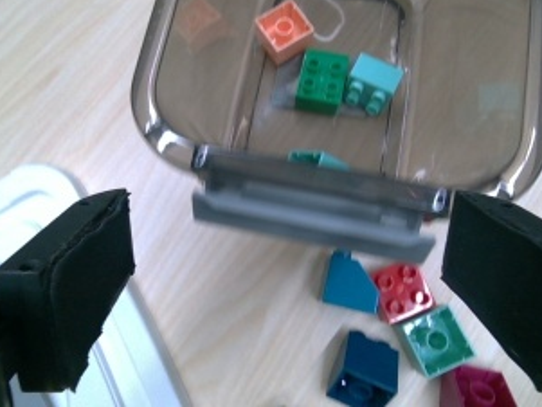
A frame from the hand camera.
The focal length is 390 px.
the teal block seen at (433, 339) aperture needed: 34 millimetres
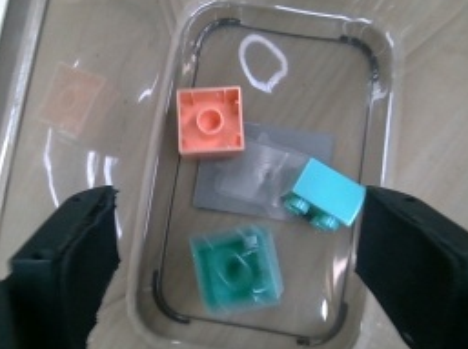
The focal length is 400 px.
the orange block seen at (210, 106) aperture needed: 31 millimetres
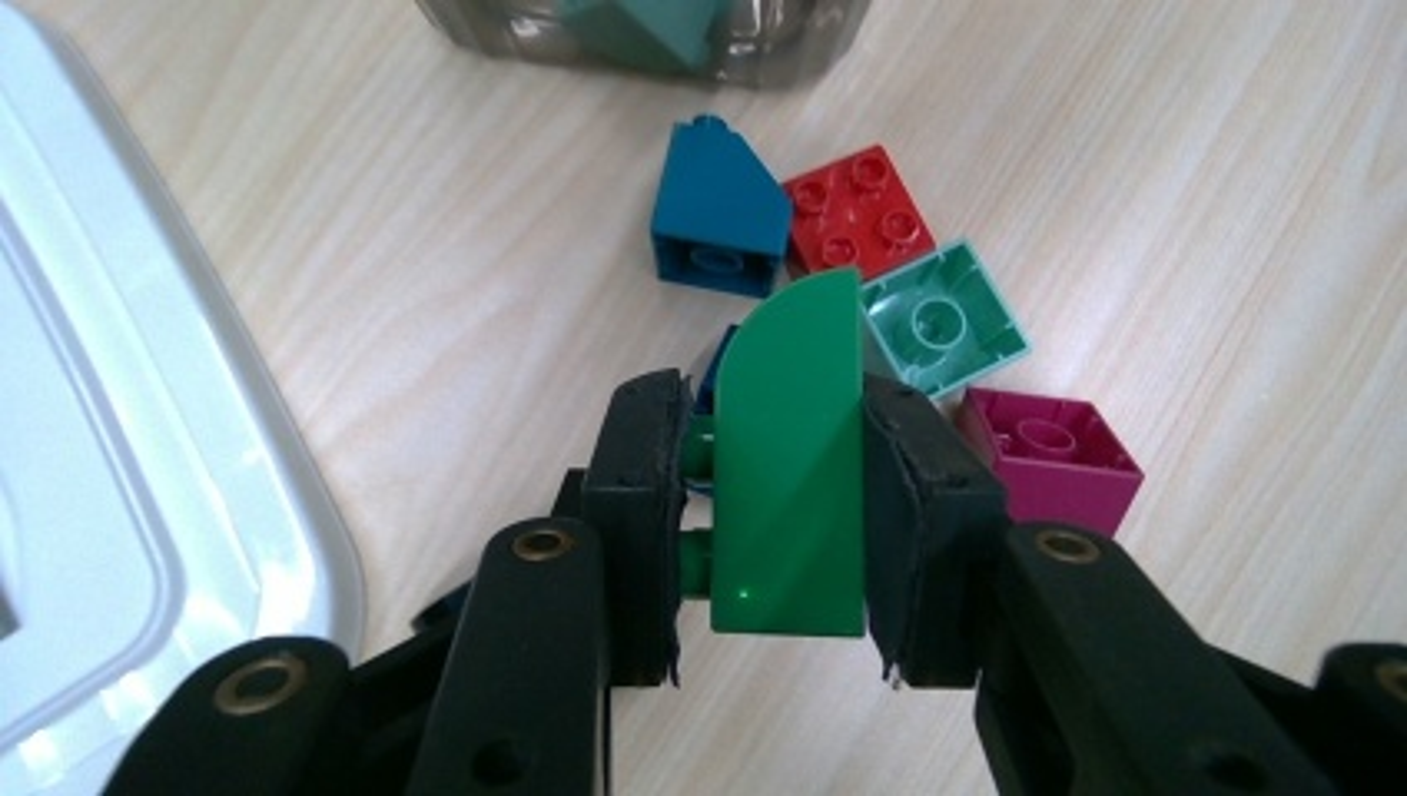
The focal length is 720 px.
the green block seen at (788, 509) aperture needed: 19 millimetres
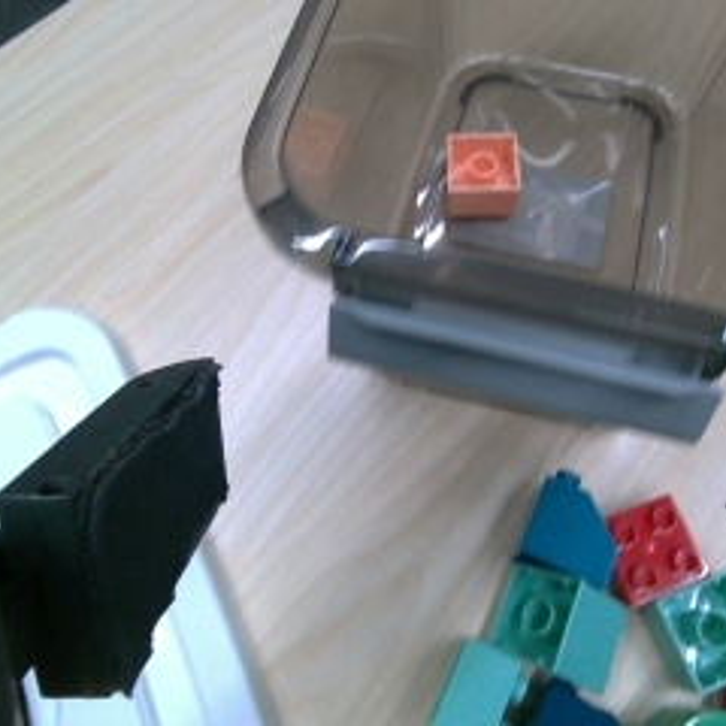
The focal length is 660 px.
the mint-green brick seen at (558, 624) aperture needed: 41 millimetres
